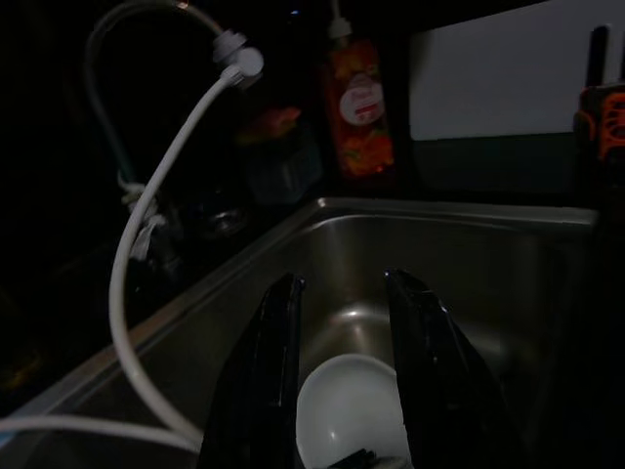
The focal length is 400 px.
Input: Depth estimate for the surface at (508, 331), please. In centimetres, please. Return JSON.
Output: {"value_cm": 48.5}
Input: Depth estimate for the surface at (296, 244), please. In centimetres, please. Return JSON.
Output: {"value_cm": 57.0}
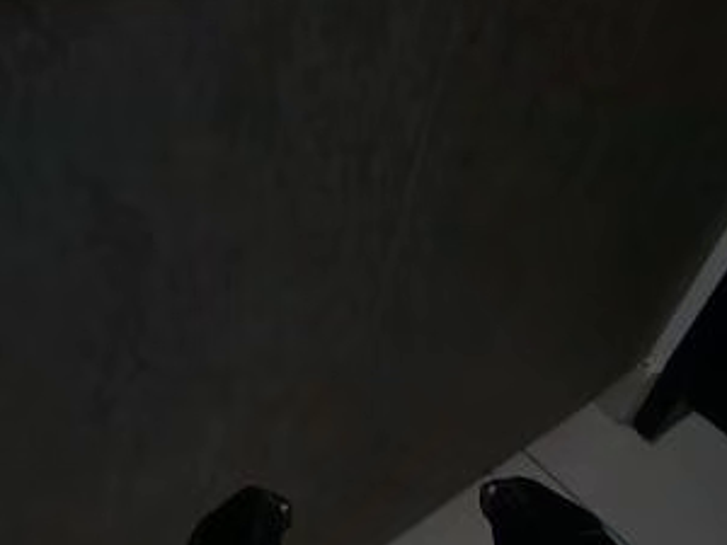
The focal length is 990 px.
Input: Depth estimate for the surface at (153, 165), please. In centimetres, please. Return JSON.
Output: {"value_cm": 35.9}
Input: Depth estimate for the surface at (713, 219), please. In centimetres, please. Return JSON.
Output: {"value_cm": 94.1}
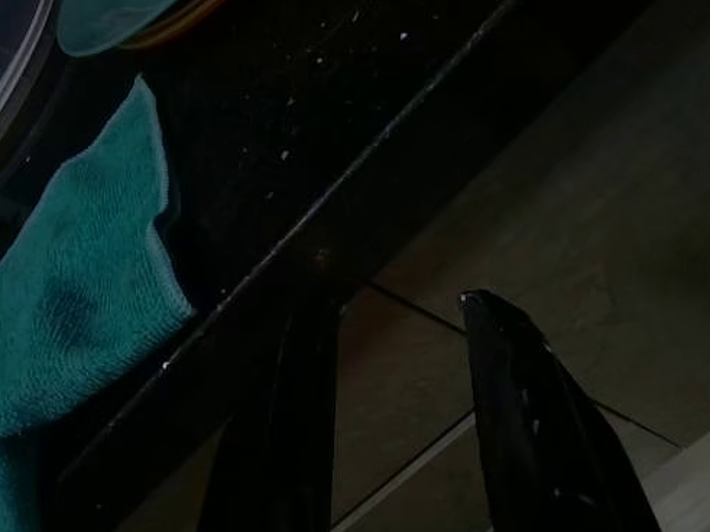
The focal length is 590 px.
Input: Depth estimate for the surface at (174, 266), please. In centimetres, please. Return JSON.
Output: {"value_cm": 18.9}
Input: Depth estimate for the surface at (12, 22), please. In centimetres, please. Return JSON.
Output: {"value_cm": 44.4}
